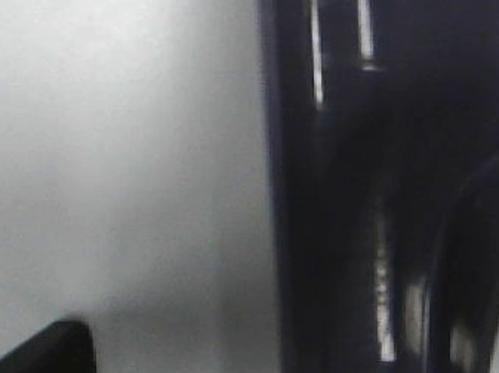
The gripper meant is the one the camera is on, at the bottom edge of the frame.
lateral/vertical alignment correction for the handle at (356, 299)
right by 3 mm, then up by 10 mm
What's the approach-axis offset to the handle at (356, 299) from the fingertips?
6 mm
